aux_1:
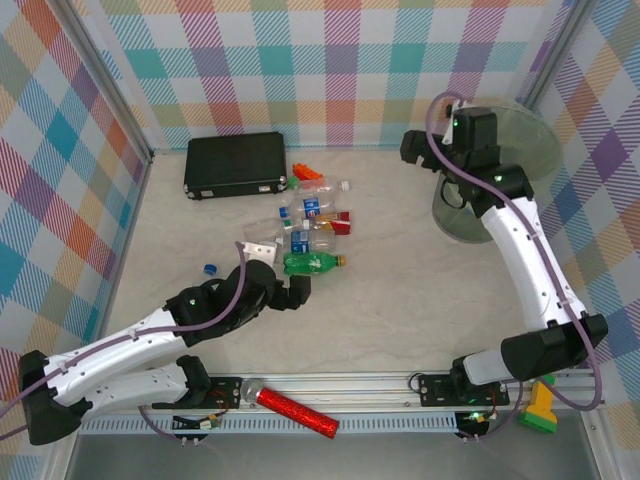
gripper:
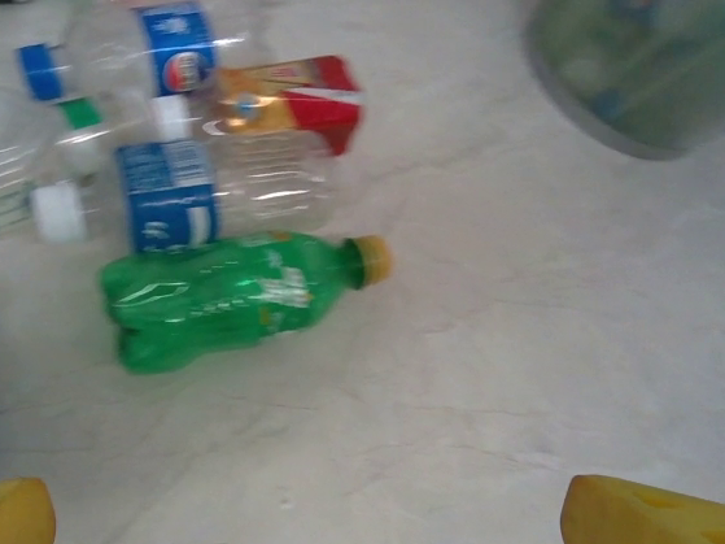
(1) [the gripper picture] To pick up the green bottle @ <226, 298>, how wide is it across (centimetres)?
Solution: 5.2 centimetres
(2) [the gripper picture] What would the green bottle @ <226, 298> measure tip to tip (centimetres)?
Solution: 15.6 centimetres
